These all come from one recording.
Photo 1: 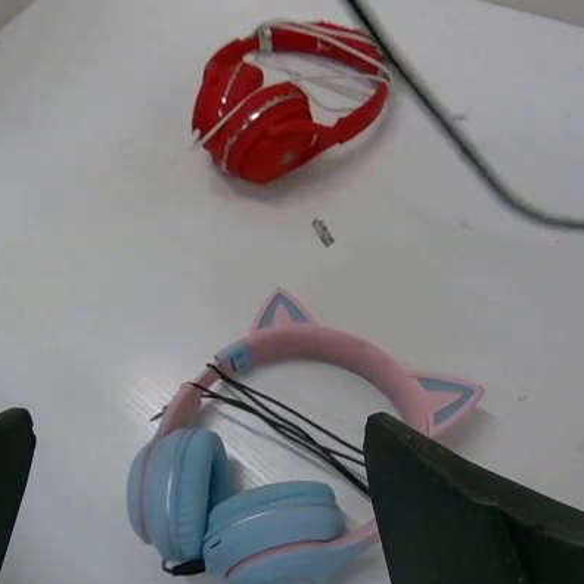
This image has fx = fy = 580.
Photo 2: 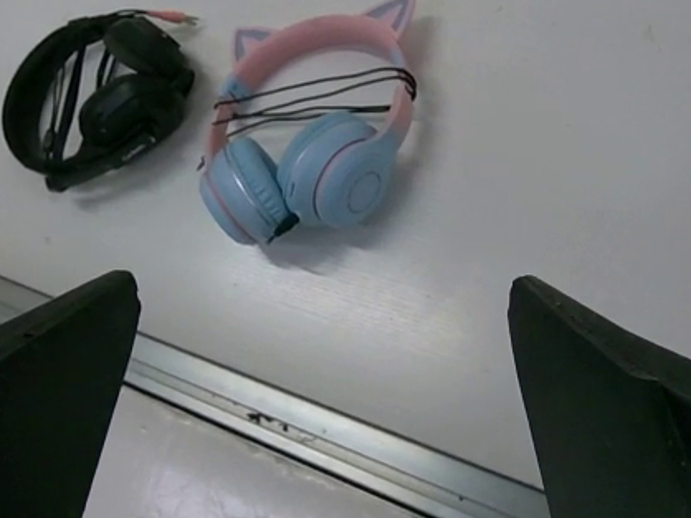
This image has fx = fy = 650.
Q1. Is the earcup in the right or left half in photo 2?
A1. left

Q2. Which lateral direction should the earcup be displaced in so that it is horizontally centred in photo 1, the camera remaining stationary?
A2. right

